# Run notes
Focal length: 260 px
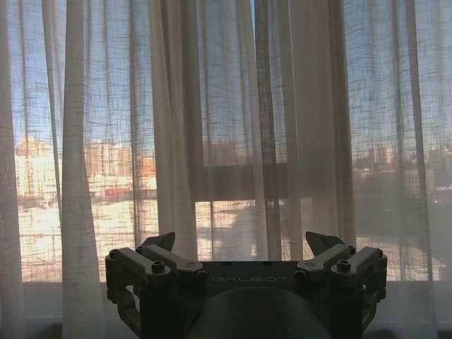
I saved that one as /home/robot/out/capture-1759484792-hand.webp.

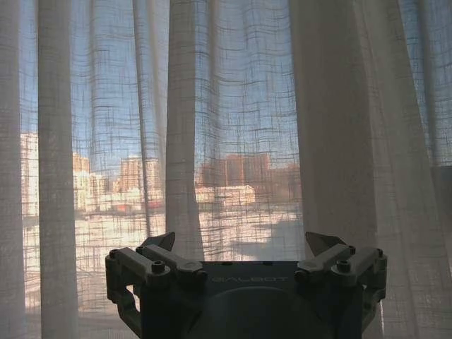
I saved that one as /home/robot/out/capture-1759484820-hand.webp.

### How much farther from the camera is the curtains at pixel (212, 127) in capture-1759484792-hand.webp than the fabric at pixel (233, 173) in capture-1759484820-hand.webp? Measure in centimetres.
49.2 cm

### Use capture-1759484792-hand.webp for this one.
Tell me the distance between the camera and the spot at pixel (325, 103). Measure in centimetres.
94.3 cm

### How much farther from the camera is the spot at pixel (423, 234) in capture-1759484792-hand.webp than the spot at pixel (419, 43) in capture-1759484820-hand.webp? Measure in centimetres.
34.0 cm

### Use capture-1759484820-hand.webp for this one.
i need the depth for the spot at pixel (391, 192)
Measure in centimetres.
49.8 cm

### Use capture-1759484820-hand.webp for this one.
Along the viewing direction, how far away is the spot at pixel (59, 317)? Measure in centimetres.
57.0 cm

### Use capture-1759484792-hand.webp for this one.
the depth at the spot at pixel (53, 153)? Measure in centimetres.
108.1 cm

